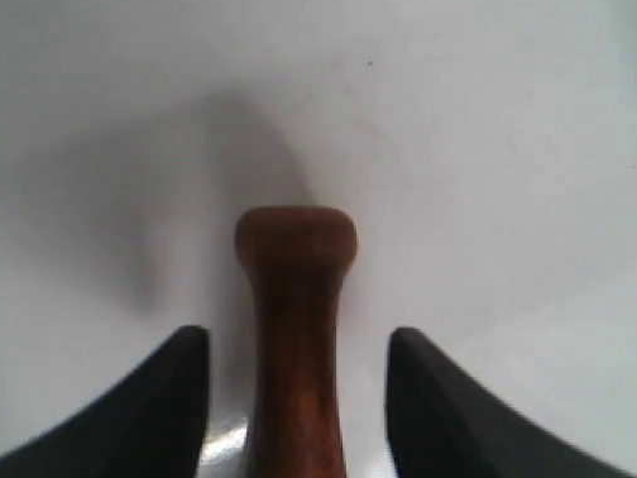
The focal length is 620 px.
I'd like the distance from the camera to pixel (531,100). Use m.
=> 0.137 metres
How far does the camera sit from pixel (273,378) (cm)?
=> 11.7 centimetres
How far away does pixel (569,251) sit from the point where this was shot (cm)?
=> 14.2 centimetres
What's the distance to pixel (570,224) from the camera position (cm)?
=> 14.1 centimetres
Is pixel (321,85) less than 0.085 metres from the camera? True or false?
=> false
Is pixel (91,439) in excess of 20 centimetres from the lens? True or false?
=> false
